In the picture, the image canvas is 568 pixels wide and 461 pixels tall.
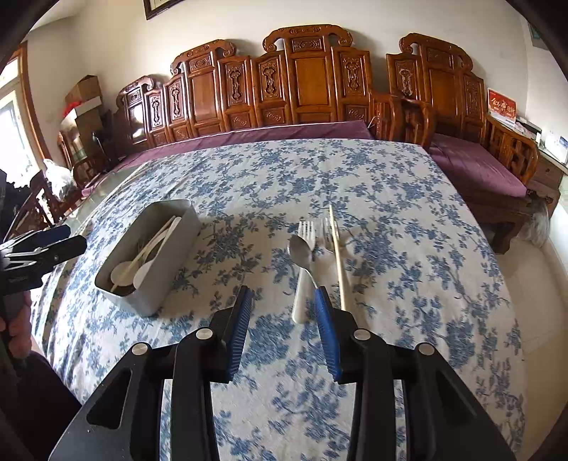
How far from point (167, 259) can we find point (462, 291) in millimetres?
419

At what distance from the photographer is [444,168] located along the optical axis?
2.021 feet

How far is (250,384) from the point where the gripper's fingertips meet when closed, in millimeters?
132

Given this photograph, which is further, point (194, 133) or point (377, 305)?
point (194, 133)

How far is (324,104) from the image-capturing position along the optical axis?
41.77 inches

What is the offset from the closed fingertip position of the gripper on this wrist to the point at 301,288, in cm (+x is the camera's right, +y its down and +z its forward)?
(2.1, 2.2, 13.1)

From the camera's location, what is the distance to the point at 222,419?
0.160m

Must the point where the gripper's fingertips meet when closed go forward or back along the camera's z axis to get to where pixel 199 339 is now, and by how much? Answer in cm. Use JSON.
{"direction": "back", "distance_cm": 5.7}

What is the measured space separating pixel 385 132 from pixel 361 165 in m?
0.427

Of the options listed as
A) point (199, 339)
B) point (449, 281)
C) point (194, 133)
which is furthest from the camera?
point (194, 133)

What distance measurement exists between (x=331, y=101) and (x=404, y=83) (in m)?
0.467

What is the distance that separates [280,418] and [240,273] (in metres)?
0.195

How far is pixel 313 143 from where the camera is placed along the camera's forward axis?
0.601m

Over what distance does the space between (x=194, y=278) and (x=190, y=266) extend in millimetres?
27

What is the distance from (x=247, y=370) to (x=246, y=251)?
0.175 metres

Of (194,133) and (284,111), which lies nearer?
(284,111)

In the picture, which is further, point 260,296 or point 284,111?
point 284,111

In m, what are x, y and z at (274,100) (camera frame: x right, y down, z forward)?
(-0.047, -0.819, 1.107)

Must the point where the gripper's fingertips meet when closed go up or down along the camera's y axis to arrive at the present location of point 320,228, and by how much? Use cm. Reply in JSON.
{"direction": "up", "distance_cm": 5.4}

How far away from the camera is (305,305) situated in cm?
24.3

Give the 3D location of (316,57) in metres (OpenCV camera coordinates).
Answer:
(0.190, -1.032, 0.910)

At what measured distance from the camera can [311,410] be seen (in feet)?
0.531

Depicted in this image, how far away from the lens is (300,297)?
249 millimetres

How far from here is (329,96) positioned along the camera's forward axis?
1025mm

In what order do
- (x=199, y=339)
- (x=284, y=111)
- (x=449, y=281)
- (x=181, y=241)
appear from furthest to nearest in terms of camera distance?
(x=284, y=111), (x=181, y=241), (x=449, y=281), (x=199, y=339)

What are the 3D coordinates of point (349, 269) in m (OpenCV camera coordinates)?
(0.088, 0.040, 0.277)

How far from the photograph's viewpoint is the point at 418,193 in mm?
375
